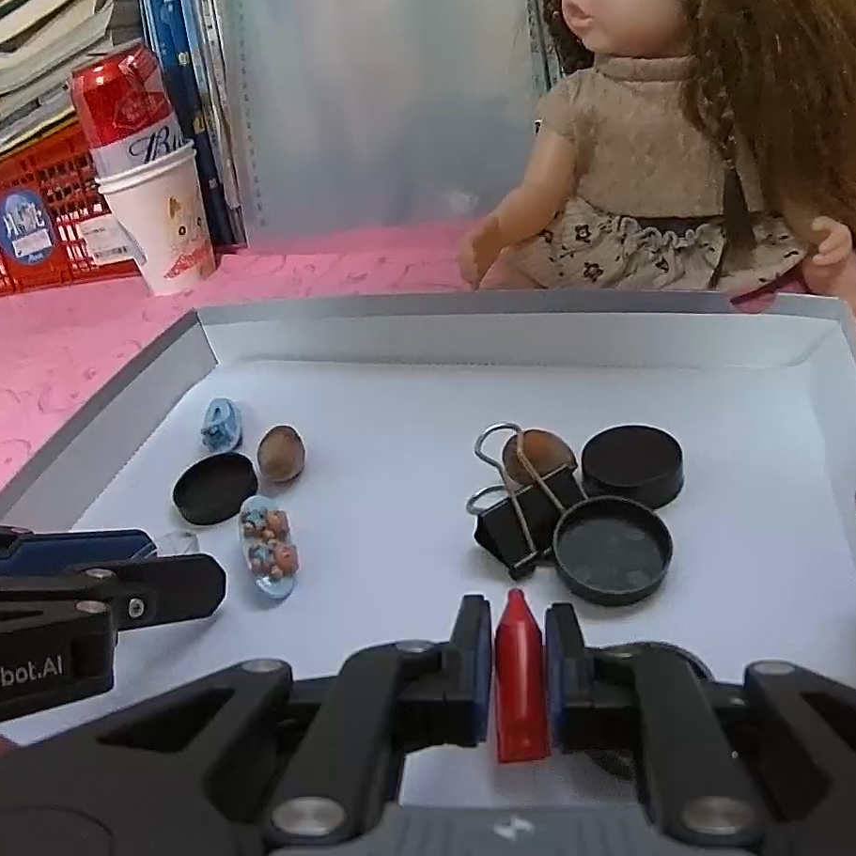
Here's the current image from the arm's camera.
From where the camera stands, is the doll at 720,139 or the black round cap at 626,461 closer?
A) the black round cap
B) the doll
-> A)
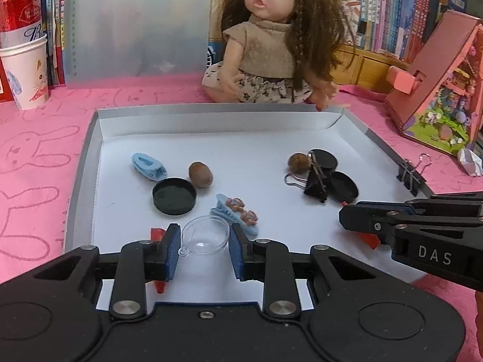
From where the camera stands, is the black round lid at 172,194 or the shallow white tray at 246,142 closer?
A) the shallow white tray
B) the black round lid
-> B)
